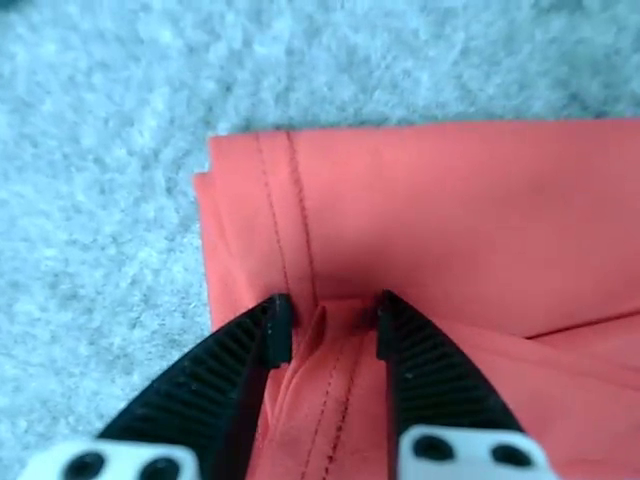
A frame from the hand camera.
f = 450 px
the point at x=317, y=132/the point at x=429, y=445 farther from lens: The point at x=317, y=132
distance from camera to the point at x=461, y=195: 108 mm
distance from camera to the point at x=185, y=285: 122 mm
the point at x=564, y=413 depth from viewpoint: 128 mm
